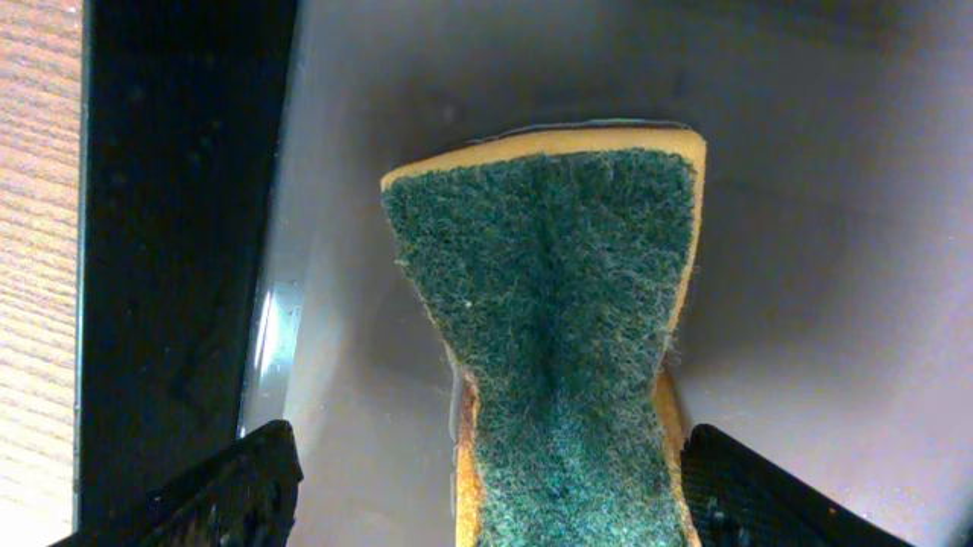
Distance from the claw tips to the green-and-yellow sponge located at column 557, row 318 is estimated at 3 cm.
